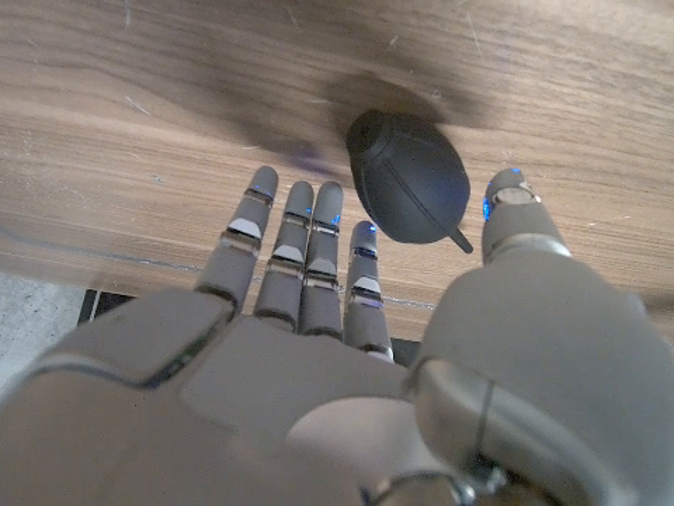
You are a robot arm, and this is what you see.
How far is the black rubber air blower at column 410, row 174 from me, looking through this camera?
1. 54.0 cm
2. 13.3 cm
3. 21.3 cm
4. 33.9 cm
2
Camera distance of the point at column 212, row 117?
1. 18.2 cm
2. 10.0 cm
1
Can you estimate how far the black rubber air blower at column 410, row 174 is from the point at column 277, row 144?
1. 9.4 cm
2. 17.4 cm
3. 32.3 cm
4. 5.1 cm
1
